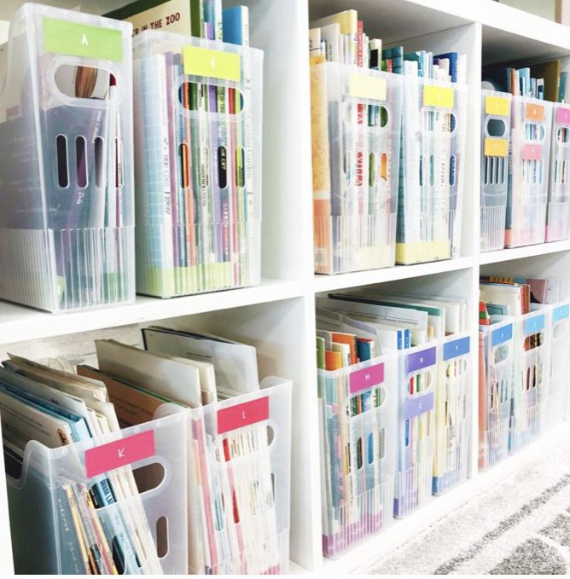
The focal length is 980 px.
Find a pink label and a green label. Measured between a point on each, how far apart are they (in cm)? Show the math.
Pink label: at (119, 453), depth ≈ 101.0 cm
Green label: at (82, 40), depth ≈ 96.7 cm
Offset across the image ≈ 41.4 cm
Depth offset = 101.0 - 96.7 = 4.3 cm
Total distance = sqrt(offset across the image^2 + depth offset^2) = sqrt(41.4^2 + 4.3^2) = 41.6 cm
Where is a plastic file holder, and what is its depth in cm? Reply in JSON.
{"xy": [197, 164], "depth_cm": 107.9}
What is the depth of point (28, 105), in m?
0.964
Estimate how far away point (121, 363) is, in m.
1.193
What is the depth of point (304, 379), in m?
1.205
